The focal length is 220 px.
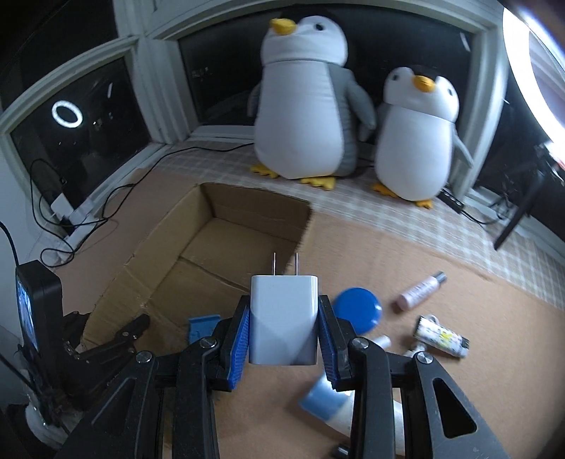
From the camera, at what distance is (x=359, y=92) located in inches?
9.35

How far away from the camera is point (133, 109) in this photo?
41.1 cm

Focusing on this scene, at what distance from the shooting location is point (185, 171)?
42.0 centimetres

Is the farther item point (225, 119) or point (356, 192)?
point (225, 119)

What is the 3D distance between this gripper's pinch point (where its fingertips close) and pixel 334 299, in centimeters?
10.8

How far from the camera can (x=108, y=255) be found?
294 millimetres

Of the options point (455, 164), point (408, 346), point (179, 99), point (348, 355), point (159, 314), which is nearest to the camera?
point (348, 355)

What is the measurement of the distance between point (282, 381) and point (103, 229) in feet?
1.436

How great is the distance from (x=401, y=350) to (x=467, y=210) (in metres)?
0.285

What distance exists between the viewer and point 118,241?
1.022ft

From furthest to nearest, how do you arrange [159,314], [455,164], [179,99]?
1. [179,99]
2. [455,164]
3. [159,314]

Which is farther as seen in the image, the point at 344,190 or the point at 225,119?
the point at 225,119

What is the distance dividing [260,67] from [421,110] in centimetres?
33.3

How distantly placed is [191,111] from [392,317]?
0.657 m

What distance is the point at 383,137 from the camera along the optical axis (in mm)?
259

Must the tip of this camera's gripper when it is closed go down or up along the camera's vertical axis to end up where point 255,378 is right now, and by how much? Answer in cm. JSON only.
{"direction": "down", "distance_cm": 9.0}

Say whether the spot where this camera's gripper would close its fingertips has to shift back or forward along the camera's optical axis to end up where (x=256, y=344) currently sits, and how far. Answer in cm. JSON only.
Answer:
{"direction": "back", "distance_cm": 3.0}

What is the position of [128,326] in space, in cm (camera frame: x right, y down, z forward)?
(-16.2, 8.5, 17.4)

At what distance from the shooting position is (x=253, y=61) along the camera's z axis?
335 millimetres

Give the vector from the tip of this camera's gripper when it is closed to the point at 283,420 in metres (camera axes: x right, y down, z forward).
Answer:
(-0.002, 0.122, 0.022)

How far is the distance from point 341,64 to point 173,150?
1.563 ft

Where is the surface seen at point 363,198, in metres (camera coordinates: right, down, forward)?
(0.124, -0.072, 0.315)

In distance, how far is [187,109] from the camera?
1.578ft

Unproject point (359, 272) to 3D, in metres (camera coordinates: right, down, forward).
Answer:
(0.087, 0.031, 0.238)

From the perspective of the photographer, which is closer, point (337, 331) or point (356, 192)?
point (337, 331)

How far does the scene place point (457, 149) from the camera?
0.707ft

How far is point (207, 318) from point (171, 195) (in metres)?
0.271
